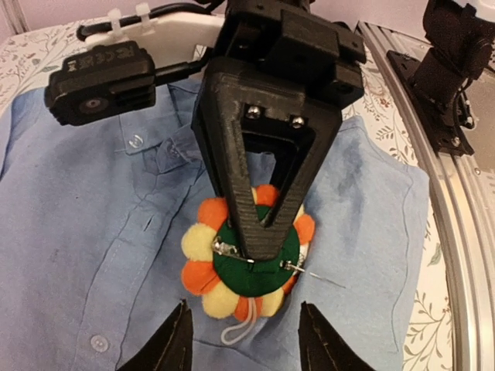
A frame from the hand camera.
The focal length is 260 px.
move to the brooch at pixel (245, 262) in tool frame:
Left 0 millimeters, then up 8 millimeters, then forward 22 millimeters.
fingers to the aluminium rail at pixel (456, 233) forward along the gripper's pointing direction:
92 millimeters.
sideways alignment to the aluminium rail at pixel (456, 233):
Right 202 millimeters.
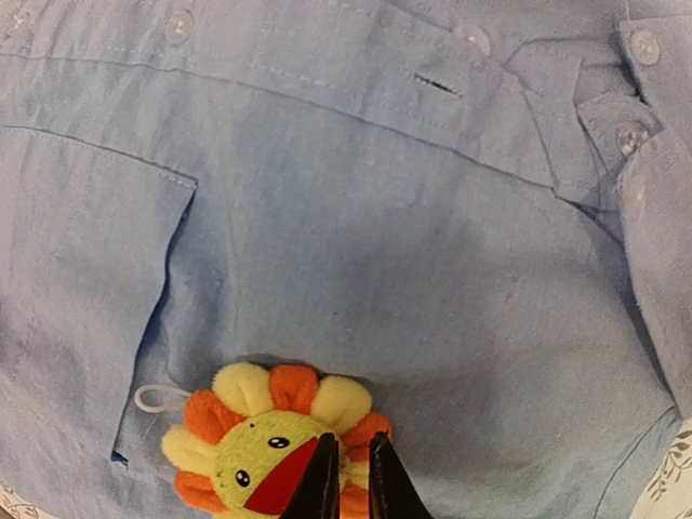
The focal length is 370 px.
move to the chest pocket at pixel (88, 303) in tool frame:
Left 92 millimeters, then up 27 millimeters, then forward 28 millimeters.
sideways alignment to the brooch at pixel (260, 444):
Left 24 millimeters.
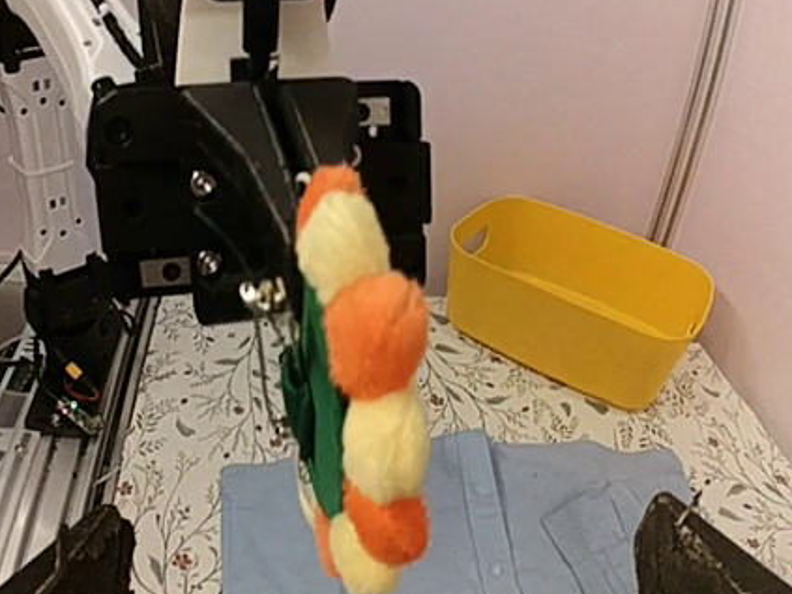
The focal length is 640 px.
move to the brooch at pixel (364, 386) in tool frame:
Left 3 millimeters, then up 36 millimeters, then back 3 millimeters.
